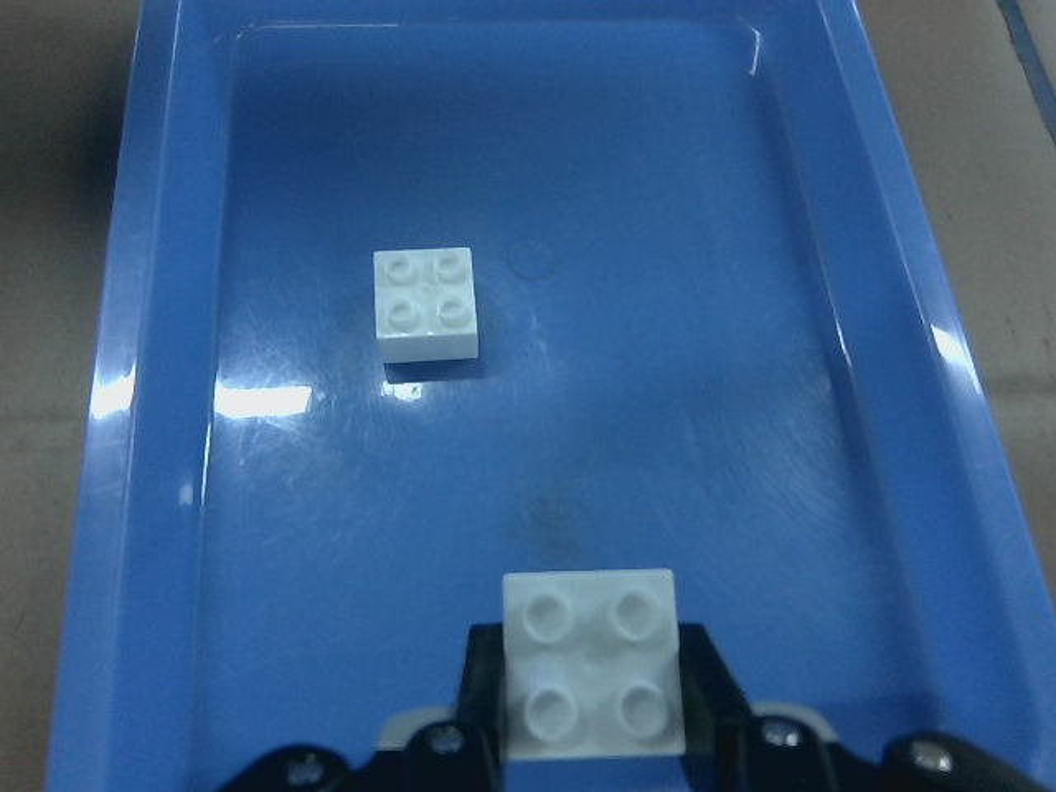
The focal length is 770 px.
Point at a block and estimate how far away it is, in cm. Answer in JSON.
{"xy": [588, 636], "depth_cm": 13.9}
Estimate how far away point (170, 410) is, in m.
0.24
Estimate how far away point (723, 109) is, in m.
0.31
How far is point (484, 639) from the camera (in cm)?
14.9
